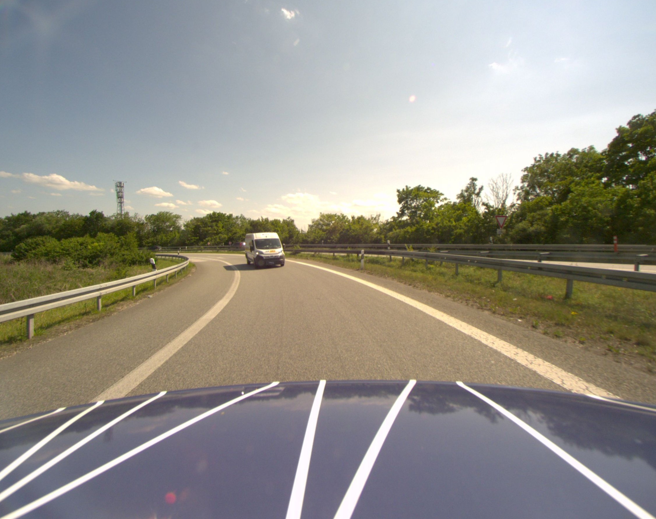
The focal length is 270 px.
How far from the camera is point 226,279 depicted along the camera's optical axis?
46.2 feet

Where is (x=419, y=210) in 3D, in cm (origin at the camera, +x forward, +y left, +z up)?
(3506, -1202, 642)

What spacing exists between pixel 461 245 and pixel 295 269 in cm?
1434

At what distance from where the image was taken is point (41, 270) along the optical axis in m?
20.4

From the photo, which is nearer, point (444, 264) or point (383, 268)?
point (444, 264)

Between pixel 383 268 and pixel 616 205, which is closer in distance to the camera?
pixel 383 268

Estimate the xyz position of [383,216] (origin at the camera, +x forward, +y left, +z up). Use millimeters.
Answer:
(45270, -9425, 7373)

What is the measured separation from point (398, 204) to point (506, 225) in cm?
2009

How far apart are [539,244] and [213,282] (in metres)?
21.1

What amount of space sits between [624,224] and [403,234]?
61.5ft

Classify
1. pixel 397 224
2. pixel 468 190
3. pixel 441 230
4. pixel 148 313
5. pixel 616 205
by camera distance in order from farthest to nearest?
pixel 397 224
pixel 468 190
pixel 441 230
pixel 616 205
pixel 148 313

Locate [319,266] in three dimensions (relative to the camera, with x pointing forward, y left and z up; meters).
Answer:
(17.90, 0.62, -0.43)

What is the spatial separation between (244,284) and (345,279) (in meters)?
4.43

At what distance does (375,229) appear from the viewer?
1540 inches

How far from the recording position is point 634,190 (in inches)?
691

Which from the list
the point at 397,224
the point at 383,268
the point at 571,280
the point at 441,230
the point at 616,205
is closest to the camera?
the point at 571,280

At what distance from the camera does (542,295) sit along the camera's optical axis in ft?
21.9

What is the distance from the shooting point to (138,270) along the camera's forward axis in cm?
2572

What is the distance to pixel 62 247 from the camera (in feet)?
100

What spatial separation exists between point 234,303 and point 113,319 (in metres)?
3.07

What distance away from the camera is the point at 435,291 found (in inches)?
319

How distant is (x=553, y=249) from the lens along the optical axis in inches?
643

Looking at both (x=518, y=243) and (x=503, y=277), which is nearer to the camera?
(x=503, y=277)
